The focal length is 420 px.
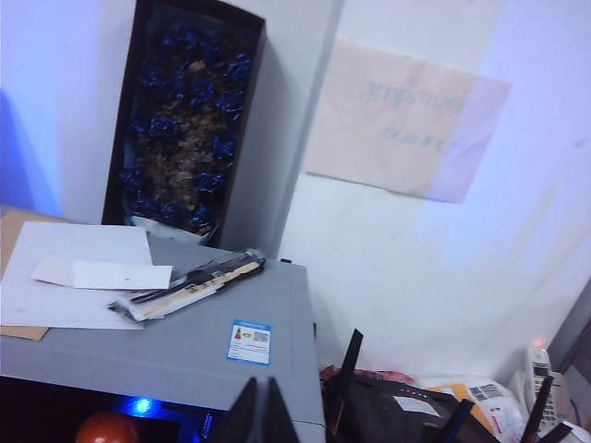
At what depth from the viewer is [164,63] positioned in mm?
745

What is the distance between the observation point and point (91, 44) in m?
0.80

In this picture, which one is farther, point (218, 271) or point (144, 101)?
point (144, 101)

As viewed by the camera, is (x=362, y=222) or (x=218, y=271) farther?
(x=362, y=222)

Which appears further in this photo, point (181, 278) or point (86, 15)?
point (86, 15)

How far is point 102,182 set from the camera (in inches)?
35.40

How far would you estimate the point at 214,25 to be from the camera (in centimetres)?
74.1

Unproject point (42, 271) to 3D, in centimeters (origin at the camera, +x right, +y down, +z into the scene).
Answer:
(-28.3, 5.7, 46.3)

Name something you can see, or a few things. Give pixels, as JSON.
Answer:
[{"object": "orange", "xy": [105, 430]}]

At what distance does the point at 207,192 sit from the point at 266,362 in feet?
1.35

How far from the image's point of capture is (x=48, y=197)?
2.979 ft

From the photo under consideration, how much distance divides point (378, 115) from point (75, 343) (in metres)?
0.52

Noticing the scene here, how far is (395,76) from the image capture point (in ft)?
2.13

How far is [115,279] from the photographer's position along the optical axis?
0.48 m

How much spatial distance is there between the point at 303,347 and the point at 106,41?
69.0cm

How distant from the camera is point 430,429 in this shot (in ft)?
2.15

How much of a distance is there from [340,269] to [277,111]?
13.55 inches

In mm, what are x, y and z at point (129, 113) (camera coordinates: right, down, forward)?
(-299, -187, 737)
